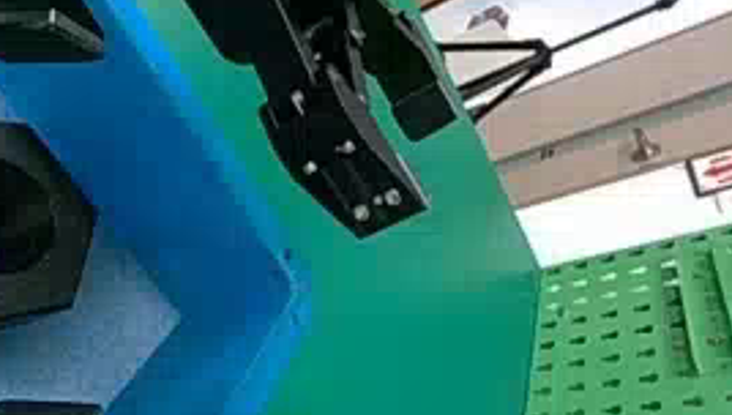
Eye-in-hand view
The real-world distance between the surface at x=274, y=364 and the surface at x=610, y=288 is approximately 83cm.
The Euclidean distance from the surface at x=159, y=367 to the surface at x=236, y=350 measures 5cm.
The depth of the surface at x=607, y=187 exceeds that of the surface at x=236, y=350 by 121cm.
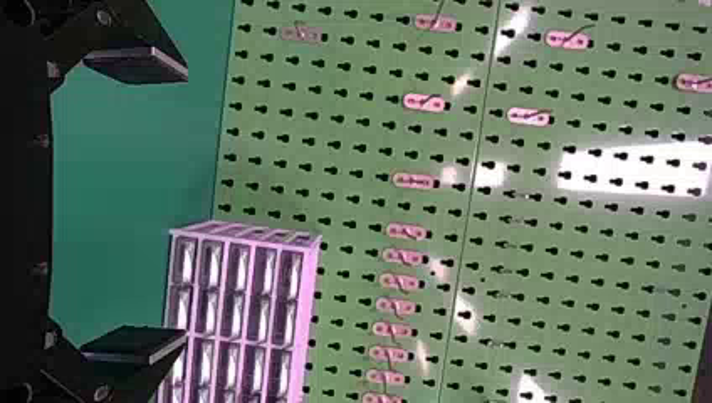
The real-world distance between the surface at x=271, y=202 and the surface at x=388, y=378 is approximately 42cm.
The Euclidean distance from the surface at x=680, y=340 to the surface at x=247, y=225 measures 87cm.
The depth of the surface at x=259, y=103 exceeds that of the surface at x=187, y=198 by 9cm.
